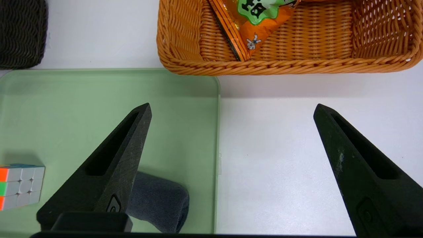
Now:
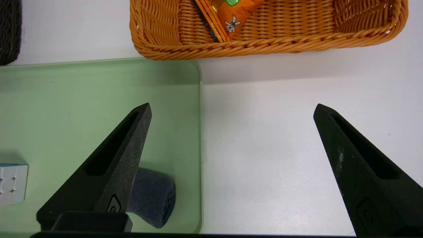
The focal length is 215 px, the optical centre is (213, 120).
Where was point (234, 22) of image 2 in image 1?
[255, 40]
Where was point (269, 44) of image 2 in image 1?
[291, 65]
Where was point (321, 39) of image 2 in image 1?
[342, 64]
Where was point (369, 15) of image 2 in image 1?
[388, 41]
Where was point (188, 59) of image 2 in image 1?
[212, 75]
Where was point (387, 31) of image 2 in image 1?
[407, 59]
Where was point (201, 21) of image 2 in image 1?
[221, 37]
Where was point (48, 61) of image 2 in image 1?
[70, 66]
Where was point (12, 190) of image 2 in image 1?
[28, 191]
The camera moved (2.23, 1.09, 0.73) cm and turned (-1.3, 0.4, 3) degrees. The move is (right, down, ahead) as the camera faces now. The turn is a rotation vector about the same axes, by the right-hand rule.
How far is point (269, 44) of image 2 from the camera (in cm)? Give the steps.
Same point in image 1: (291, 65)
Lens distortion: small
With the camera's turn undone = (291, 65) rotated by (1.3, -0.4, -3) degrees = (287, 56)
Parallax in x = 287 − 269 = 18 px
Pixels from centre = 287 − 213 = 74 px
Depth = (focal length × move right − pixels from centre × move ahead) / parallax = (215 × 2.23 − 74 × 0.73) / 18 = (479.45 − 54.02) / 18 = 425.43 / 18 = 23.6 cm
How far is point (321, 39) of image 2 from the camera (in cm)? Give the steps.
Same point in image 1: (342, 64)
Lens distortion: small
With the camera's turn undone = (342, 64) rotated by (1.3, -0.4, -3) degrees = (338, 52)
Parallax in x = 338 − 321 = 17 px
Pixels from centre = 338 − 213 = 125 px
Depth = (focal length × move right − pixels from centre × move ahead) / parallax = (215 × 2.23 − 125 × 0.73) / 17 = (479.45 − 91.25) / 17 = 388.2 / 17 = 22.8 cm
